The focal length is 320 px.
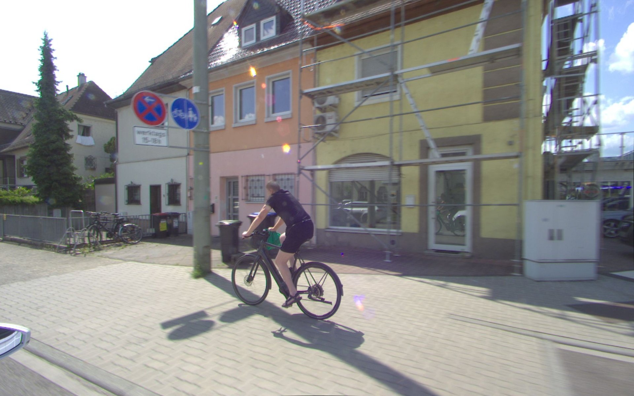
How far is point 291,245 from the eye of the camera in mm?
4555

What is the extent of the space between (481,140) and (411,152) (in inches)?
65.4

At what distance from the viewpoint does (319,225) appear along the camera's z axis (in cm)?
395

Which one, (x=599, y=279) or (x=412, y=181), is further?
(x=412, y=181)

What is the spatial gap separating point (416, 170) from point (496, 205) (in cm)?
248

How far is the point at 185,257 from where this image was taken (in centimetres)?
824

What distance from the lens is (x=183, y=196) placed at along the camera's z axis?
13.7 metres

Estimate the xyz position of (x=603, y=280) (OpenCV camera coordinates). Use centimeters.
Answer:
(531, 136, 602)

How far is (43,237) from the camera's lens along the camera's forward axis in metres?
11.0

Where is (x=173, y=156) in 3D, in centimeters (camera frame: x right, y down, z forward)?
(-631, -202, 1423)

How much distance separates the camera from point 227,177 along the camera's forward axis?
12.7 metres

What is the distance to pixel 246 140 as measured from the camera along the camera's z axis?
1192cm

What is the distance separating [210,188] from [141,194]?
1064 centimetres

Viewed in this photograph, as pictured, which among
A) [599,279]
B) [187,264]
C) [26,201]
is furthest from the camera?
[26,201]

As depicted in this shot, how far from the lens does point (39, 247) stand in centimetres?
1061

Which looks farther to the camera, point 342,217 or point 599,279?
point 342,217

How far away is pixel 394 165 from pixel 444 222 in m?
5.87

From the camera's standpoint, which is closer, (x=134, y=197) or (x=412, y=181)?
(x=412, y=181)

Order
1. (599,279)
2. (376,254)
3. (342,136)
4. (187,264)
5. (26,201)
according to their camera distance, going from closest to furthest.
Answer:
(599,279)
(187,264)
(376,254)
(342,136)
(26,201)

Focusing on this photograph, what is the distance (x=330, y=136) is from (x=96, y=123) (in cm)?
2442

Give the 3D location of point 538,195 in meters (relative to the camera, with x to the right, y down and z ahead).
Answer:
(4.86, -0.19, 7.12)

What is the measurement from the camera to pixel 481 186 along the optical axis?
771cm

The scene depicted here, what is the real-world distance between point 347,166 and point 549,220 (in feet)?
14.2
